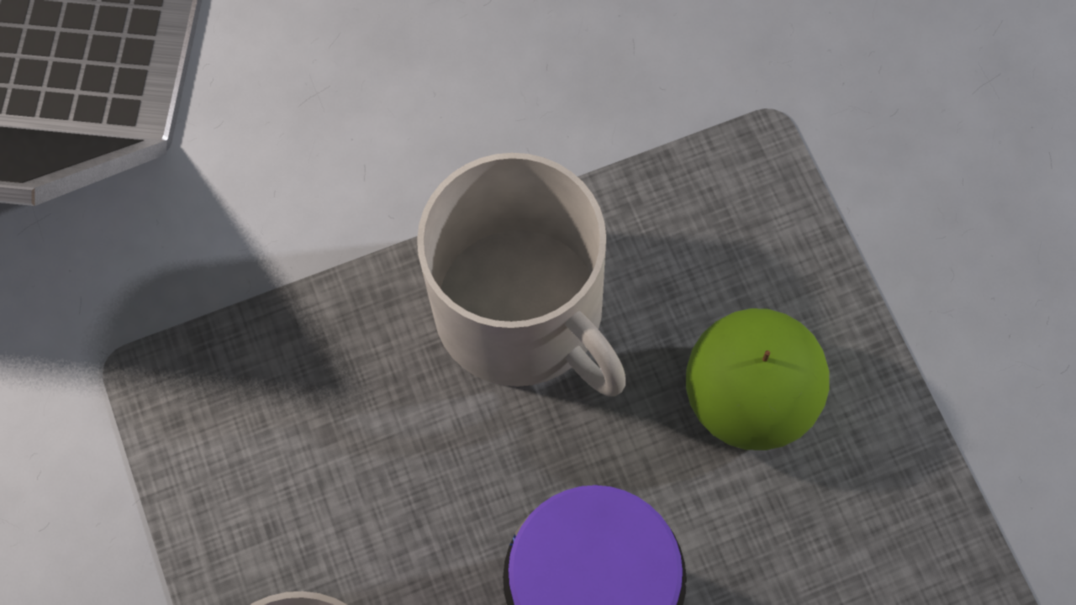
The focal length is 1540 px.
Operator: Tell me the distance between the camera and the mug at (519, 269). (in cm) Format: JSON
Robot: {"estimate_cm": 82.2}
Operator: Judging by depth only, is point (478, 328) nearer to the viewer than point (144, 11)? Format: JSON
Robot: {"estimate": true}
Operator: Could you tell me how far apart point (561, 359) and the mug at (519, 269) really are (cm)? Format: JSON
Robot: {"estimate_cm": 6.6}
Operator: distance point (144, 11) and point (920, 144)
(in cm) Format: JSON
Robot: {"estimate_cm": 44.2}
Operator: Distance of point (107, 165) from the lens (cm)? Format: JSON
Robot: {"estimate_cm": 75.5}
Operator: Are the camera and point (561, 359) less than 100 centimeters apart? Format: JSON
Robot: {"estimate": true}
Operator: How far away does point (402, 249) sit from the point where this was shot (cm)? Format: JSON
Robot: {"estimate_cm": 83.1}
